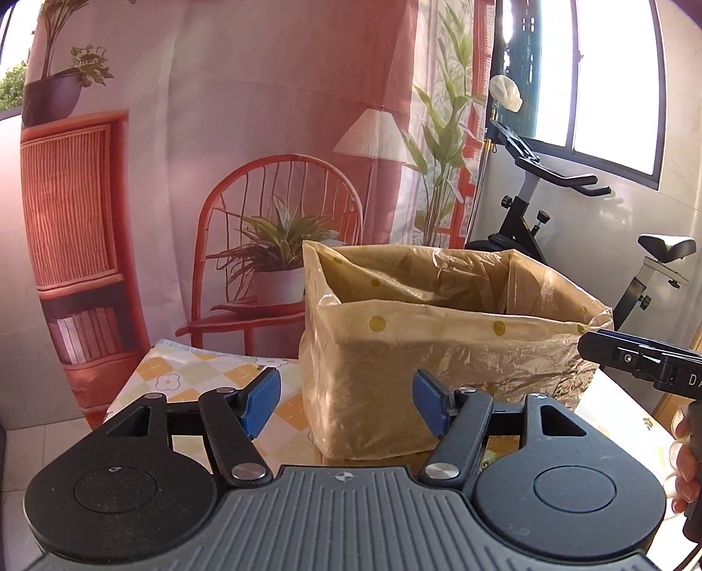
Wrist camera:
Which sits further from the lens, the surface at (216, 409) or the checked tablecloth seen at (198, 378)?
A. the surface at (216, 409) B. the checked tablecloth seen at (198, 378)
B. the checked tablecloth seen at (198, 378)
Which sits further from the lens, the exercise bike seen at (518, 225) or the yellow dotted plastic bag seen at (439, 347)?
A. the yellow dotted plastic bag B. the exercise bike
B. the exercise bike
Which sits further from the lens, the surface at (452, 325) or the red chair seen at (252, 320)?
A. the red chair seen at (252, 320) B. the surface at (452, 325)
A. the red chair seen at (252, 320)
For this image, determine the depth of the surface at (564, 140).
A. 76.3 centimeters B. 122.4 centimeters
B. 122.4 centimeters
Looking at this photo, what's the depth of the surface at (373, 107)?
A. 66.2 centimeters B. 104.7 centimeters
A. 66.2 centimeters
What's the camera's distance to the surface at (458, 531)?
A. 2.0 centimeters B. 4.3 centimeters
B. 4.3 centimeters
